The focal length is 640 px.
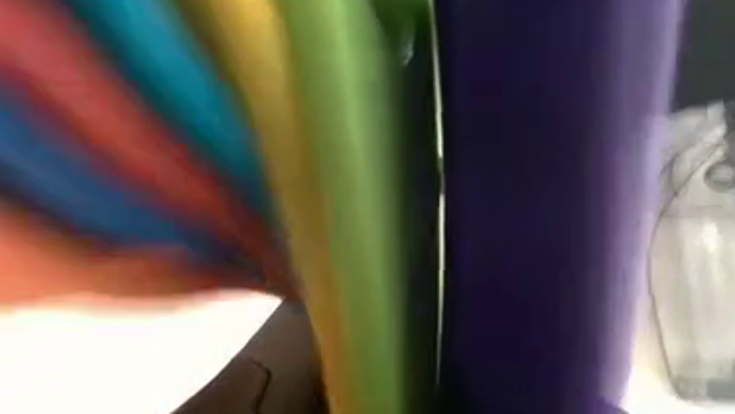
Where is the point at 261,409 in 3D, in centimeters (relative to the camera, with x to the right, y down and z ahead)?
(-1.0, 1.9, 6.1)

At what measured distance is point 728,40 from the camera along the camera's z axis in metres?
1.903

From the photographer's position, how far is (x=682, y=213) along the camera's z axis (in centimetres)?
248.9

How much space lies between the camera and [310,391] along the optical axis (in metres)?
0.066

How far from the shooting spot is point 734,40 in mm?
1892

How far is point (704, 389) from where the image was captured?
2319mm

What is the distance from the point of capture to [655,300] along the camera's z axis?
2263mm

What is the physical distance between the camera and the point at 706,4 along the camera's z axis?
1915 mm

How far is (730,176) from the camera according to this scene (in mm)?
2382

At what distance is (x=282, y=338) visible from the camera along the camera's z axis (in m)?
0.078
